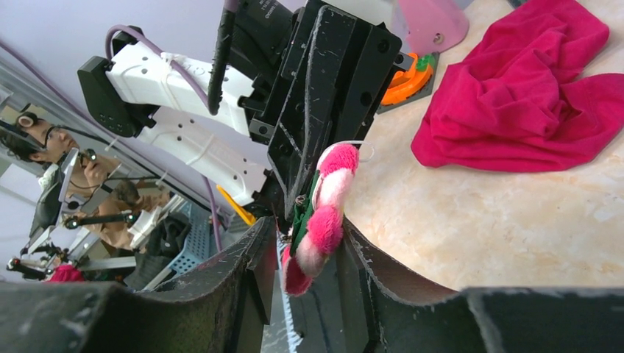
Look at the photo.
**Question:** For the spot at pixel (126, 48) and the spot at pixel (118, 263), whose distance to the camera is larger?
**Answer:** the spot at pixel (118, 263)

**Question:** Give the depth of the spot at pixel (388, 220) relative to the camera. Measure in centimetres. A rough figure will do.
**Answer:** 50 cm

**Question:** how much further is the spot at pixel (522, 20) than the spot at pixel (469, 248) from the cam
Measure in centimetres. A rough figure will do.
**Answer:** 13 cm

